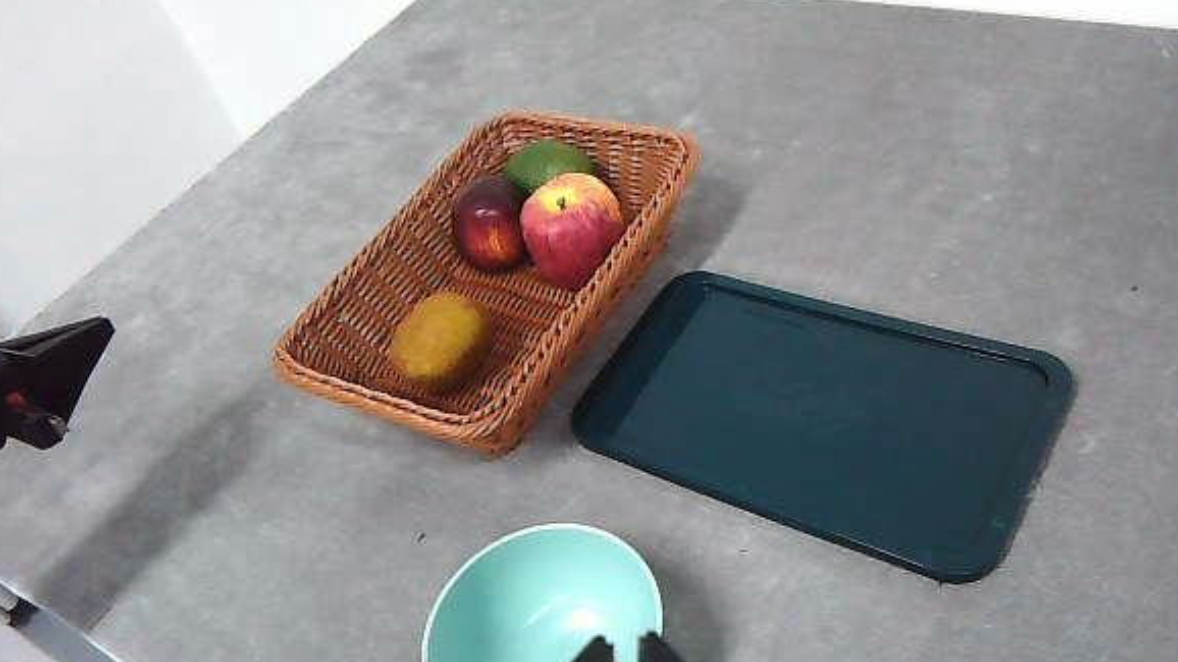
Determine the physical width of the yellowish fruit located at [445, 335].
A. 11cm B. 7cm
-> B
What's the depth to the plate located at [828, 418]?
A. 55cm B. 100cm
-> A
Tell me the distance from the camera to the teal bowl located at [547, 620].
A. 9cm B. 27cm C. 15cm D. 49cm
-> D
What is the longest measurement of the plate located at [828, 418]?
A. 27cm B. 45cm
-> A
